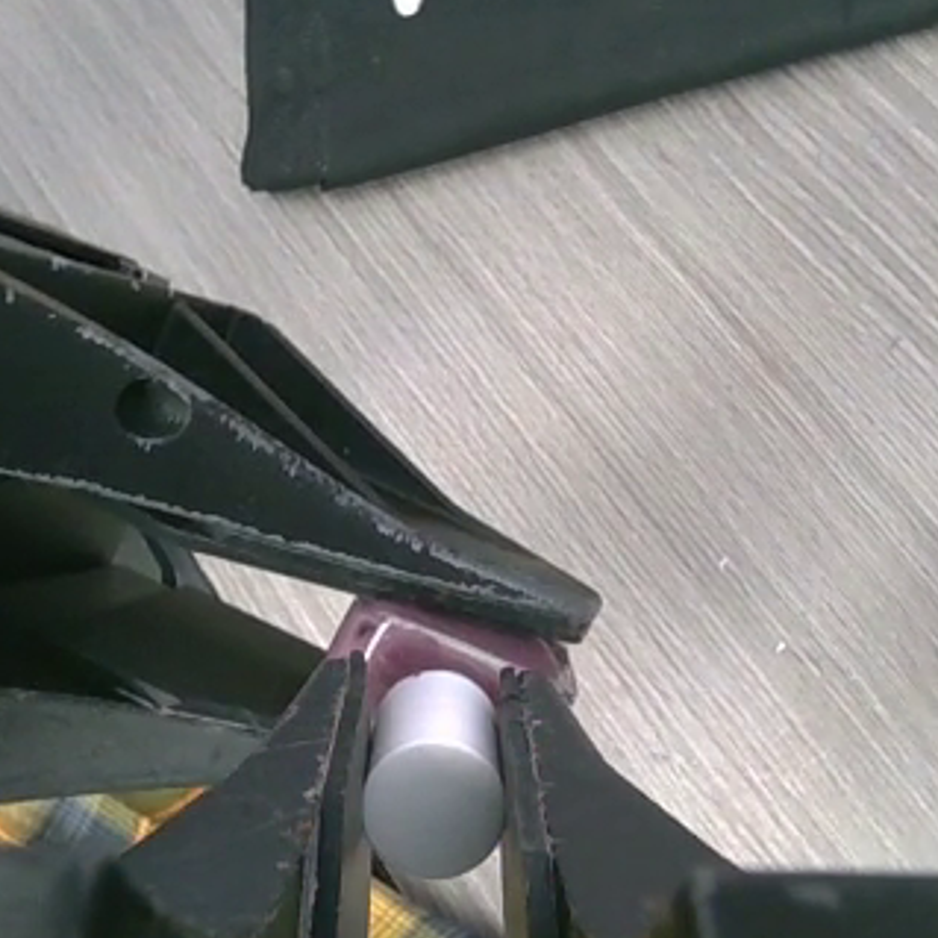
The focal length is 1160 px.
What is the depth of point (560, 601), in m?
0.174
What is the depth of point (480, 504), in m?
0.431
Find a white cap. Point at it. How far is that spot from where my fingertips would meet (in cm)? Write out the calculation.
Where the fingertips would meet: pixel (444, 691), depth ≈ 14.9 cm
White cap: pixel (433, 789), depth ≈ 12.1 cm
Ahead = object depth - fingertip depth = 12.1 - 14.9 = -2.8 cm
Right of the fingertips ≈ -0.1 cm
Down from the fingertips ≈ 0.7 cm
Total distance = √(ahead² + right² + down²) = √((-2.8)² + (-0.1)² + 0.7²) = 2.9 cm
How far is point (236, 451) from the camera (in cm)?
14.0
